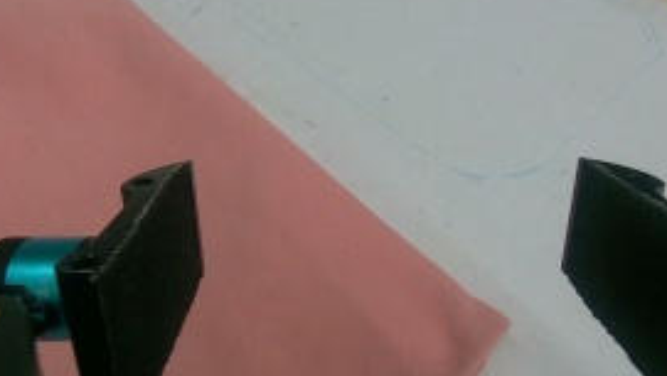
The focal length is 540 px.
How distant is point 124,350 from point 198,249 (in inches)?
1.78

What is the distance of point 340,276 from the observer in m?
0.192

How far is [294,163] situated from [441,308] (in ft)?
0.278

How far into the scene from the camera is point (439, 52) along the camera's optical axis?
282 mm

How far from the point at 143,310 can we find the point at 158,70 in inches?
7.95

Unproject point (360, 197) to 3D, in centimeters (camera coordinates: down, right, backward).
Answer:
(0.4, 1.1, -21.9)

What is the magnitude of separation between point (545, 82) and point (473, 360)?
15.7 cm

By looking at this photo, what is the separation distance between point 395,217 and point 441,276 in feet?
0.105

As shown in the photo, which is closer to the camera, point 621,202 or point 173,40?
point 621,202

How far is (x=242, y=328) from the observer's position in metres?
0.178

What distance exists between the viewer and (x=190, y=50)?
0.901 feet

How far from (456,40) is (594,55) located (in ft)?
0.239

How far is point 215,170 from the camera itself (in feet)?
0.722

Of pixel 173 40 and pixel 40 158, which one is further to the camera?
pixel 173 40

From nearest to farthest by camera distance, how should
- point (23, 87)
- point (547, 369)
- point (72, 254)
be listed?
point (72, 254), point (547, 369), point (23, 87)

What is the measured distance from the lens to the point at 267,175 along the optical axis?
0.220 metres

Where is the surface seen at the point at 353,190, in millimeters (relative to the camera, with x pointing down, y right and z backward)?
(1, 8, -222)

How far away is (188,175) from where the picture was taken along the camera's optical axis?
112mm

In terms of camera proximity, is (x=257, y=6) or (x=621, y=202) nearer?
(x=621, y=202)

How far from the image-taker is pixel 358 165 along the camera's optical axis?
0.230 metres

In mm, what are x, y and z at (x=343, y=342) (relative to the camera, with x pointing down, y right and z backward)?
(52, 3, -177)

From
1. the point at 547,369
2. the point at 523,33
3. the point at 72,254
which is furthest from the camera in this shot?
the point at 523,33

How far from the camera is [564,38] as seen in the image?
0.964ft
